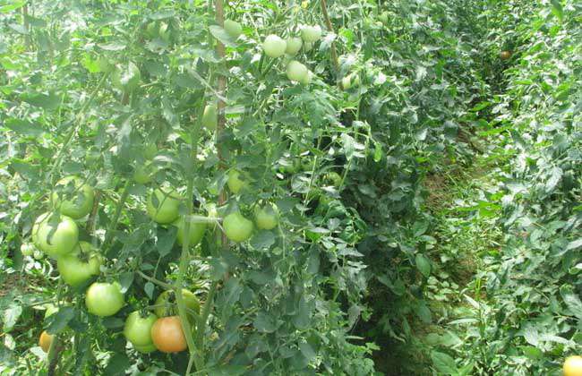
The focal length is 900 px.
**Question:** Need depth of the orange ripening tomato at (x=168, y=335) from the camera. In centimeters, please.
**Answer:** Roughly 147.3 cm from the viewpoint.

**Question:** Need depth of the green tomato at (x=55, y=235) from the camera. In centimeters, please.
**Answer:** Roughly 141.8 cm from the viewpoint.

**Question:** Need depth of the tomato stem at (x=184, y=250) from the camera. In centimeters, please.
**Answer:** Roughly 147.3 cm from the viewpoint.

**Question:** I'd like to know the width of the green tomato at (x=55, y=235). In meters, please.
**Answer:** Just about 0.074 m.

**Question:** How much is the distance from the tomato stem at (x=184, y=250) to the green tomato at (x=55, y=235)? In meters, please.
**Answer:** I'd say 0.207 m.

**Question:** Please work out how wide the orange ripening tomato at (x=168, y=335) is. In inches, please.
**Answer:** Around 2.4 in, I'd say.

